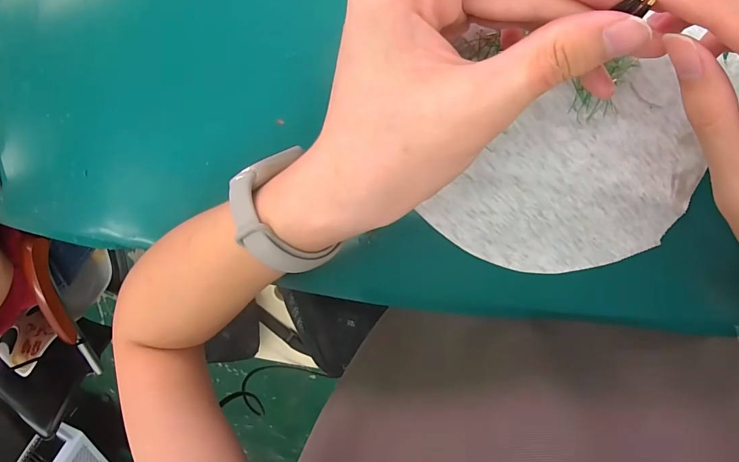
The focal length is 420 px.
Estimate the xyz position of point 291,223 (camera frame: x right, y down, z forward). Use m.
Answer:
(-0.031, -0.003, 0.166)

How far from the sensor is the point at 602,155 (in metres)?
0.185

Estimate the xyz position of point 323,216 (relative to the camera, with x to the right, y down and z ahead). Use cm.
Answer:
(-1.7, -0.6, 15.7)

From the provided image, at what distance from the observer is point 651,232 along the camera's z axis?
193 mm

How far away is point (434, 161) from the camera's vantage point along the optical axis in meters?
0.129

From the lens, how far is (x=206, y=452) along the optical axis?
215 millimetres

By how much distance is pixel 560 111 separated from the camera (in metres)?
0.181

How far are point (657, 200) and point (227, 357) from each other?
1.894 ft

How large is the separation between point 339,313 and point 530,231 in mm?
327

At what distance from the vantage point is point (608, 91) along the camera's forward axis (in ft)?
0.443

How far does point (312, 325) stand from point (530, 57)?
0.430m

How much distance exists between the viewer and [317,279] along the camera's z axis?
1.158ft

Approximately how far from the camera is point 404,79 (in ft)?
0.390

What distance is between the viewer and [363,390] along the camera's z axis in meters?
0.270

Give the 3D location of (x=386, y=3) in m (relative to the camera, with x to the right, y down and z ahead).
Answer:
(0.002, -0.065, 0.108)
